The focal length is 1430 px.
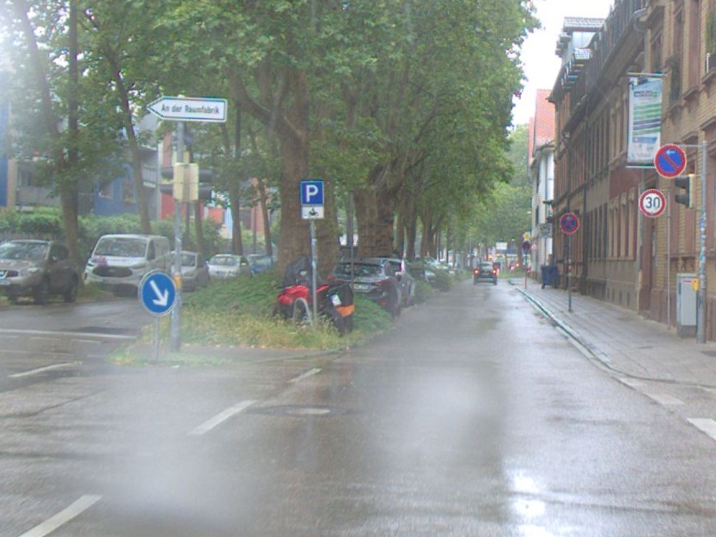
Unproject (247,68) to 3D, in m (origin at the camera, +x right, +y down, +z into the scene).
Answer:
(-2.15, -3.73, 28.62)

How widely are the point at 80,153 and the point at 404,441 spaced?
33.5 m

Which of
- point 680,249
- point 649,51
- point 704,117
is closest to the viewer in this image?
point 704,117

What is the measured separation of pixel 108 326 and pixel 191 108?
4076mm

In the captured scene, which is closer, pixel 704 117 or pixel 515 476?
pixel 515 476

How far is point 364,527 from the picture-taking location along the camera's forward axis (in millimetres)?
7974

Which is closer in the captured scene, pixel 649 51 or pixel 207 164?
pixel 207 164

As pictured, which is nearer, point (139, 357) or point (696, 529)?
point (696, 529)

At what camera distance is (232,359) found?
22.9 metres

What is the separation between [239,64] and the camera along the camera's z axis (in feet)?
93.8

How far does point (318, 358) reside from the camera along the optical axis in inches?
936

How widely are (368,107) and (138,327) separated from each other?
31.6 metres

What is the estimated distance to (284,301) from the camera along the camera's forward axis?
95.0 ft

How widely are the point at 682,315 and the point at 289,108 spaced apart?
10.6 m

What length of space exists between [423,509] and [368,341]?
67.7 feet

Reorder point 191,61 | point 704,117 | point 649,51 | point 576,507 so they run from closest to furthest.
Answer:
point 576,507
point 191,61
point 704,117
point 649,51

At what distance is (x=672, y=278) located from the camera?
31346 mm

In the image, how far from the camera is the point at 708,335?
25322mm

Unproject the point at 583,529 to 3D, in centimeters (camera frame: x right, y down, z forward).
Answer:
(126, 139, 794)

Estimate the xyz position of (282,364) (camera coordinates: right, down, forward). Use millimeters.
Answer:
(-1379, 1698, 26948)

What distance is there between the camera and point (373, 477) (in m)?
9.62

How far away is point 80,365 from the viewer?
2077cm

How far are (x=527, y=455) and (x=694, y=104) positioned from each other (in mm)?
21444
